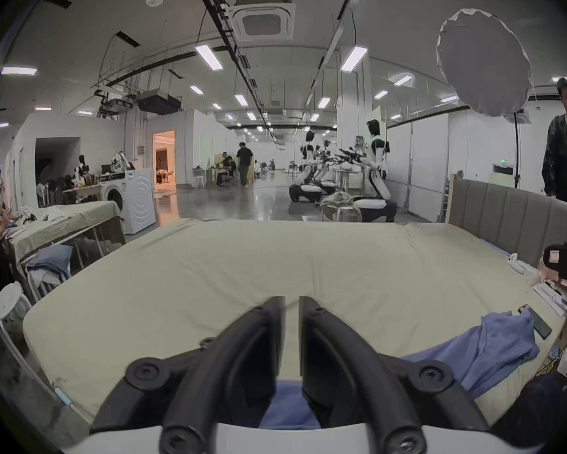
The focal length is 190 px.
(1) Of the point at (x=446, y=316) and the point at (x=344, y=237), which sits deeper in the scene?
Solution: point at (x=344, y=237)
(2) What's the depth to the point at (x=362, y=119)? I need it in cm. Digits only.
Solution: 521
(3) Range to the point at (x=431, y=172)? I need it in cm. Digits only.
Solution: 234
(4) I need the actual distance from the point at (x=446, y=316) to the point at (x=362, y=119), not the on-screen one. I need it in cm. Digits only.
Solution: 653
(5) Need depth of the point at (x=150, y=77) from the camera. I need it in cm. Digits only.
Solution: 459
